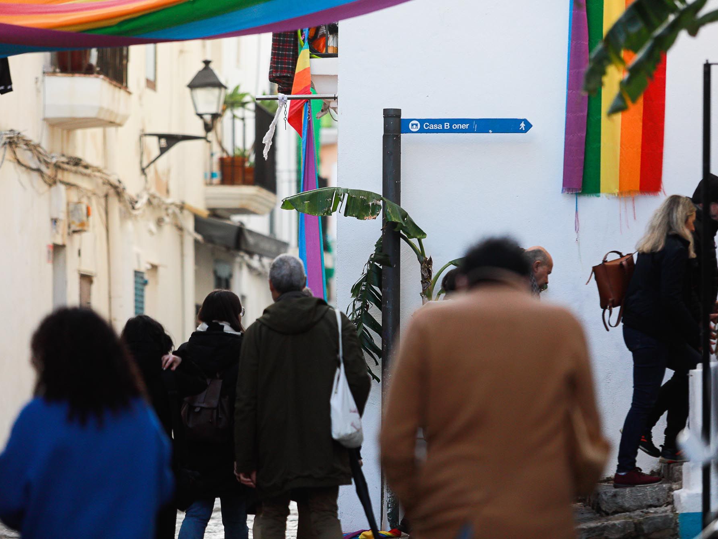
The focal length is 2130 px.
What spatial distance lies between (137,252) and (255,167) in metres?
6.80

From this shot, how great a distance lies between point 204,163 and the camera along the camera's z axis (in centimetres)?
4223

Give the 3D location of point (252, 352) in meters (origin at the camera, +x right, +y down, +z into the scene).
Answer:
(-0.57, 0.45, 11.49)

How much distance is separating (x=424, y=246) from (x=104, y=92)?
1177 centimetres

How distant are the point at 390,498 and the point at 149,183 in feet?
66.0

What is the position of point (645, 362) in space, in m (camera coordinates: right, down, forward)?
(1.90, 0.61, 14.12)

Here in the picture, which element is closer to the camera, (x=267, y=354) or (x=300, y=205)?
(x=267, y=354)

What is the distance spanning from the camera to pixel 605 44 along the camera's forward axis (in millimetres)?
9395

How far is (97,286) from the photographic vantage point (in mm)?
31519

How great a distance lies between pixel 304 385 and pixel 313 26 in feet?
14.5

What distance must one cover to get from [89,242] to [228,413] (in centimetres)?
1863

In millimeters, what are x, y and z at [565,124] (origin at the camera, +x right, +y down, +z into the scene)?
(1679, -1174, 17276)

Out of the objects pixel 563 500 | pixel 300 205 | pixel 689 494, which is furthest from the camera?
pixel 300 205

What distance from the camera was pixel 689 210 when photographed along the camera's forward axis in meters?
13.9

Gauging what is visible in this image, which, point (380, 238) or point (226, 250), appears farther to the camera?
point (226, 250)

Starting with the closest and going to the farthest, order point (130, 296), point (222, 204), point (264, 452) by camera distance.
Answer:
1. point (264, 452)
2. point (130, 296)
3. point (222, 204)

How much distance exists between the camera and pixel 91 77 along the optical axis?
2815 cm

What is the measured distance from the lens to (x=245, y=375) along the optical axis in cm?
1152

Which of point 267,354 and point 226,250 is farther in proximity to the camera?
point 226,250

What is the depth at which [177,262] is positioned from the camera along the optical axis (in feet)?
132

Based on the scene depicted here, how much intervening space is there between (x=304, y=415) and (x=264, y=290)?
46043mm

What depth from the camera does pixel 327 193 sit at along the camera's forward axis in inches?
641

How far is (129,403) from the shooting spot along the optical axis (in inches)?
292
